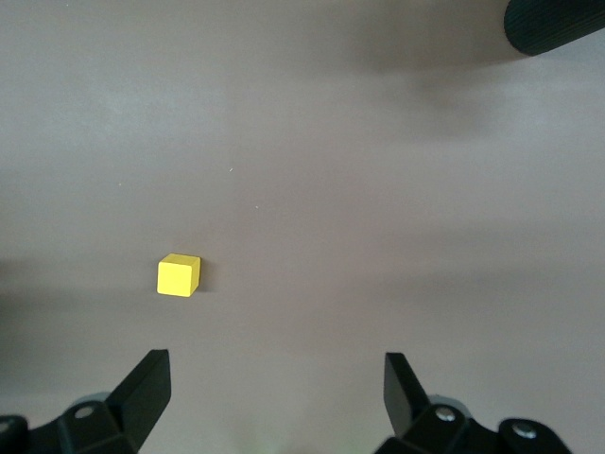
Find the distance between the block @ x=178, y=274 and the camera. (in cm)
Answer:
53.6 cm.
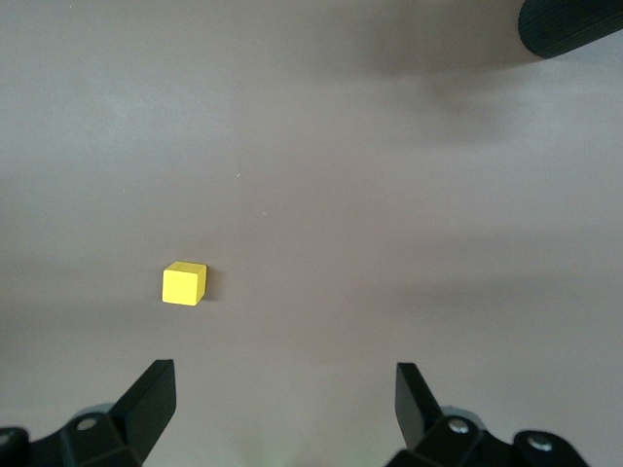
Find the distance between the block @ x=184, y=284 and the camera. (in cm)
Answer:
53.7 cm.
